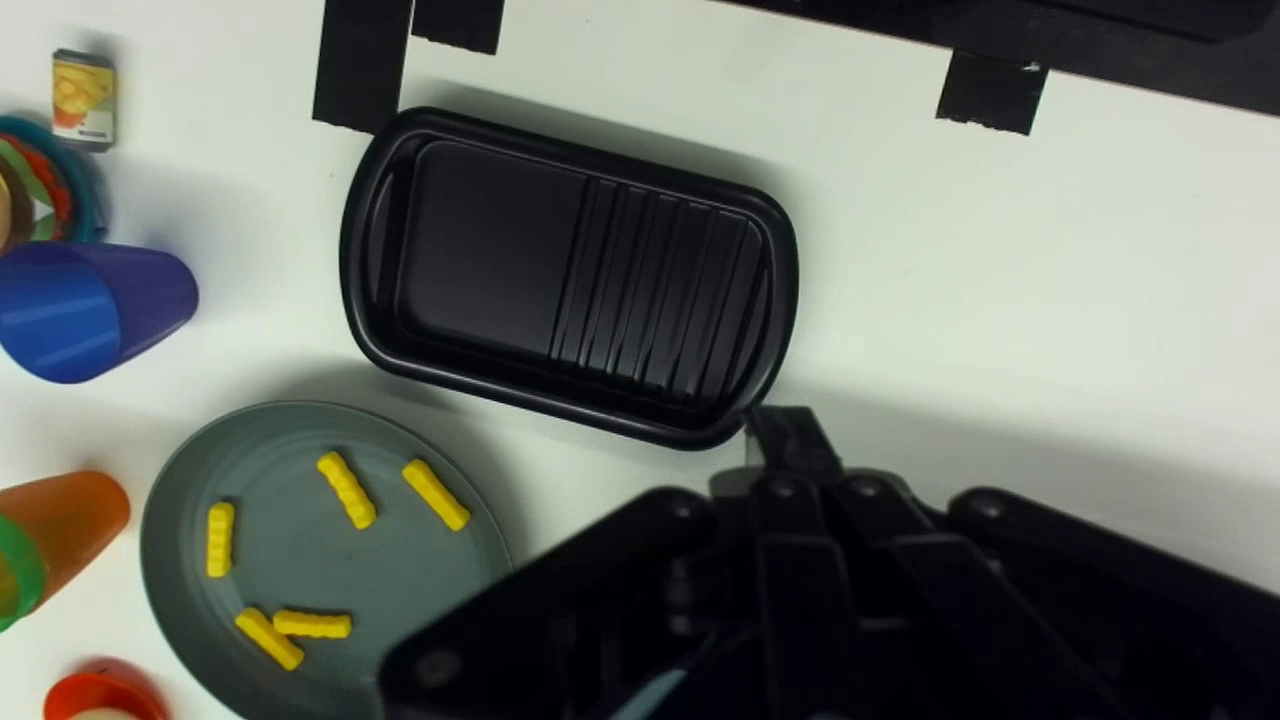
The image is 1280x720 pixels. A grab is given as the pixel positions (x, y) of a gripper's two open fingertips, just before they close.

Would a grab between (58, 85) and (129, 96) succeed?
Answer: Yes

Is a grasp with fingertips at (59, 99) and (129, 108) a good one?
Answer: Yes

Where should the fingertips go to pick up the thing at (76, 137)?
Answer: [[44, 88], [144, 119]]

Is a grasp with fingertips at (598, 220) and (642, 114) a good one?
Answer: Yes

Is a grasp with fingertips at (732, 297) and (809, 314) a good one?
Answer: Yes

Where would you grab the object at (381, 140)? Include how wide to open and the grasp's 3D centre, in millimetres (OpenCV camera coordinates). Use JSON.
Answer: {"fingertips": [[538, 417], [551, 359]], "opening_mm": 38, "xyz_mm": [-60, 16, 449]}

